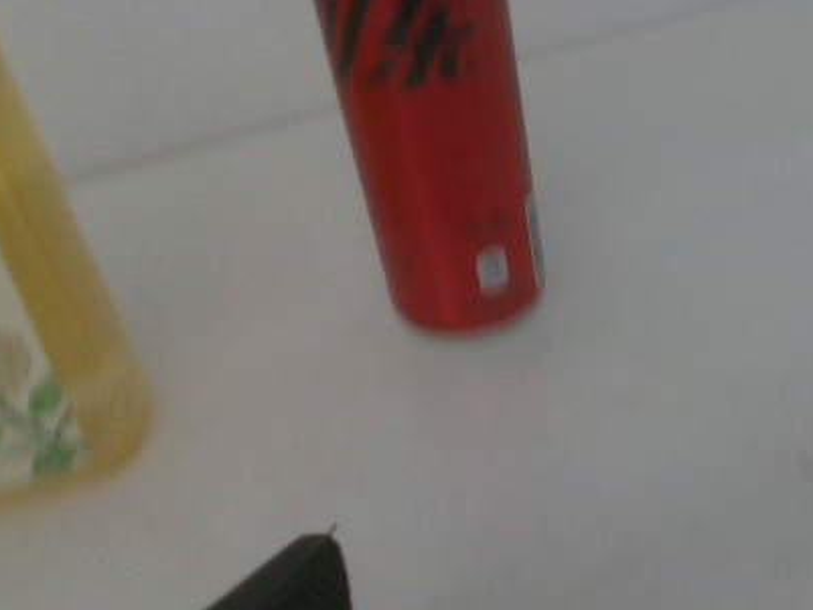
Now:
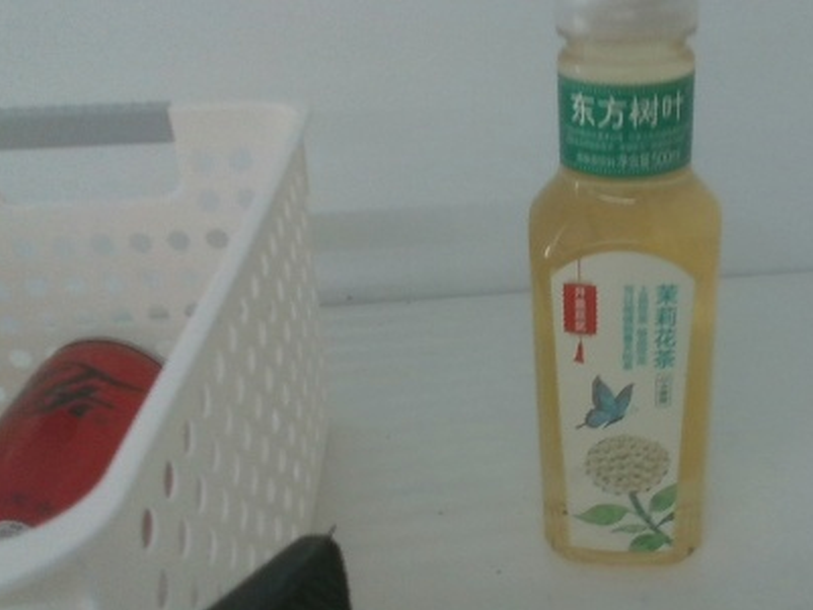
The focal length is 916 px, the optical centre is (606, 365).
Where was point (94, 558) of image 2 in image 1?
out of view
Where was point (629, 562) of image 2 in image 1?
[46, 490]
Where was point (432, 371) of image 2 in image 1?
out of view
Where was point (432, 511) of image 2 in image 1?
out of view
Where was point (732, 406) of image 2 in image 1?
[210, 285]
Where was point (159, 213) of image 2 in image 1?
out of view
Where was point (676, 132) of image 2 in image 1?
out of view
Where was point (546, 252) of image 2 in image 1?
out of view
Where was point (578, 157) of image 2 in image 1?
out of view
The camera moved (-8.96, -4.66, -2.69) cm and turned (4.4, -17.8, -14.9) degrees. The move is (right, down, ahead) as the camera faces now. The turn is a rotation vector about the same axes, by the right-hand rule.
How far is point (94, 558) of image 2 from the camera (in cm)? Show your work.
Match in image 1: out of view, so can't triangulate
Depth ≈ 15.6 cm
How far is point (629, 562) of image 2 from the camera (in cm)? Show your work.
Match in image 1: (46, 490)
Lens distortion: small
Without the rotation = (46, 490) rotated by (-4.4, 17.8, 14.9) degrees = (359, 445)
Disparity in x = 359 - 629 = -270 px
Pixels from centre = 359 - 606 = -247 px
Depth = (focal length * move right - pixels from centre * move ahead) / disparity = (916 * (-8.96) - (-247) * (-2.69)) / (-270) = (-8207.36 - 664.43) / (-270) = -8871.79 / (-270) = 32.9 cm
